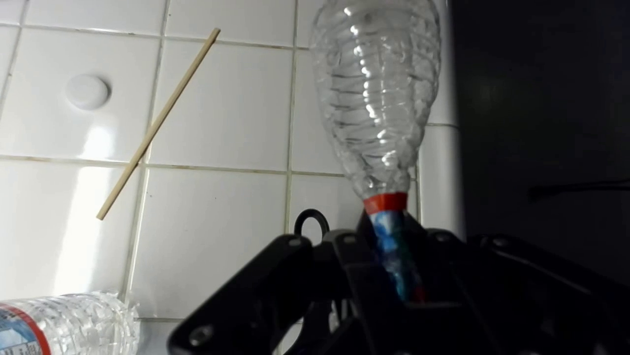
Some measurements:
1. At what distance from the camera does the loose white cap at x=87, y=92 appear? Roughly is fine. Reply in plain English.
29cm.
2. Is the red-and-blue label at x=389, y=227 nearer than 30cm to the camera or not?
yes
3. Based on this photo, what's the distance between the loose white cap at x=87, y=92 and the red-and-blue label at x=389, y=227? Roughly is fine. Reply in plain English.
approx 28cm
